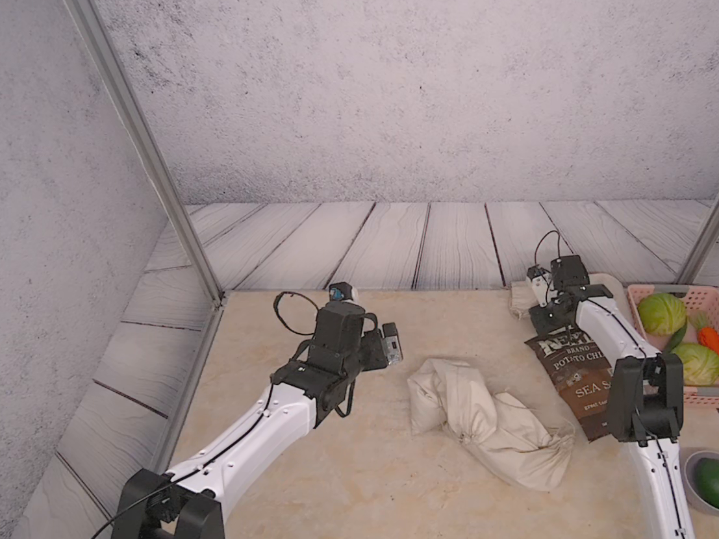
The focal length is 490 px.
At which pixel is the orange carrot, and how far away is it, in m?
(708, 336), 1.101 m
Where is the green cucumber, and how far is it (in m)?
(676, 338), 1.117 m
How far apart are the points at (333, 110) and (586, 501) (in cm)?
86.7
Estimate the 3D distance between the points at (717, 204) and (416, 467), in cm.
85.5
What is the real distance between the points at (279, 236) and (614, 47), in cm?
77.6
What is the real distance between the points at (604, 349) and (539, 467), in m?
0.241
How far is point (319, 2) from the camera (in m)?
0.801
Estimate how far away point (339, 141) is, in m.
0.981
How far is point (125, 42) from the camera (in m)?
0.837
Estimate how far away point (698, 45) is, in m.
0.848
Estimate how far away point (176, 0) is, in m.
0.793
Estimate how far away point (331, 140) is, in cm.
97.7
